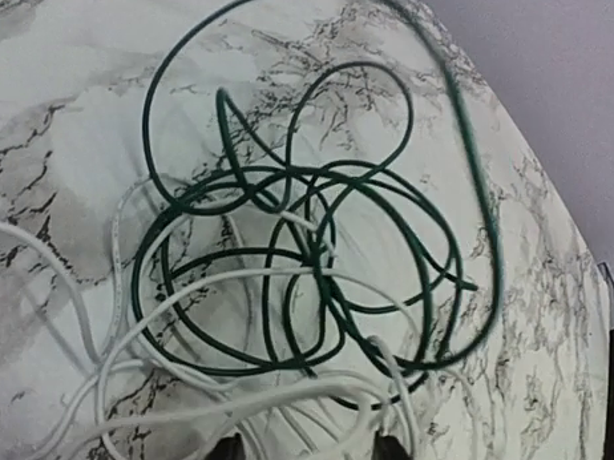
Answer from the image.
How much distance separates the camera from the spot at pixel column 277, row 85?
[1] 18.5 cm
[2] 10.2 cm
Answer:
[1] 18.5 cm
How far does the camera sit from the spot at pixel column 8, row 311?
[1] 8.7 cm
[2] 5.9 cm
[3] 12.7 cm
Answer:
[1] 8.7 cm
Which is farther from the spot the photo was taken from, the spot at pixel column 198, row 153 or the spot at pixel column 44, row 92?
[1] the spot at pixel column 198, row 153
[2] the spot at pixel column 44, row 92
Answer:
[1] the spot at pixel column 198, row 153
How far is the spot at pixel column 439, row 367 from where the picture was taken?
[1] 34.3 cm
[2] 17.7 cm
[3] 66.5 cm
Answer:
[2] 17.7 cm
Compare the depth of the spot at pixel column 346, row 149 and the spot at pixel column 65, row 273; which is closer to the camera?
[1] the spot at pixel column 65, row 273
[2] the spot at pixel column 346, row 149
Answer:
[1] the spot at pixel column 65, row 273
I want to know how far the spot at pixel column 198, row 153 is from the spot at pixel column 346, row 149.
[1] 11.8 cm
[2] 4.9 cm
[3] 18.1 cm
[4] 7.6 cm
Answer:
[4] 7.6 cm
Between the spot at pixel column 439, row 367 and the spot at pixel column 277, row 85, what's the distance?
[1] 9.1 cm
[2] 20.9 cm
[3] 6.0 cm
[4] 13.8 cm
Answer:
[4] 13.8 cm
